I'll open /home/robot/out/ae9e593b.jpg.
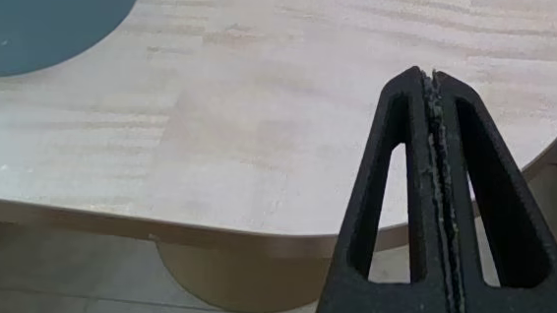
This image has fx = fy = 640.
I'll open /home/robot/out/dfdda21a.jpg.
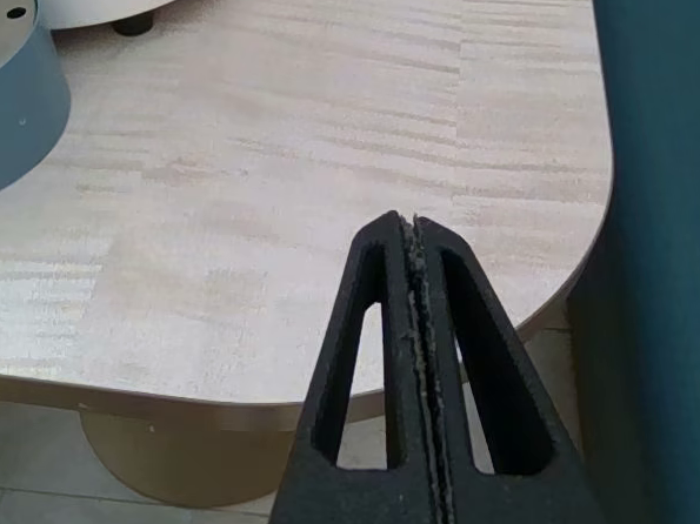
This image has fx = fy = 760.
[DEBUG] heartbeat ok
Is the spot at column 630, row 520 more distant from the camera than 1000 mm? no
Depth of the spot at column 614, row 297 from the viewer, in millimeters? 740 mm
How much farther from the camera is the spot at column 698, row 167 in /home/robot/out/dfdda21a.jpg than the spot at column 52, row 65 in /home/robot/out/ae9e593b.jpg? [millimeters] 450 mm
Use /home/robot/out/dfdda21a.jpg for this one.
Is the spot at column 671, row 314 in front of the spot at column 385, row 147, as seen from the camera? no
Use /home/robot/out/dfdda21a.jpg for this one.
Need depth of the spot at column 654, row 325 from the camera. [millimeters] 668 mm
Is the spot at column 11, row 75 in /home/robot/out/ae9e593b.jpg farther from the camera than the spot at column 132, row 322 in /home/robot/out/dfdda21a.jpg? yes
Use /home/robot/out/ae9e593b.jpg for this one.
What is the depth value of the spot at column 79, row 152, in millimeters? 282 mm
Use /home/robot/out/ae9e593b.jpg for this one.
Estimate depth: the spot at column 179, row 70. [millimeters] 305 mm
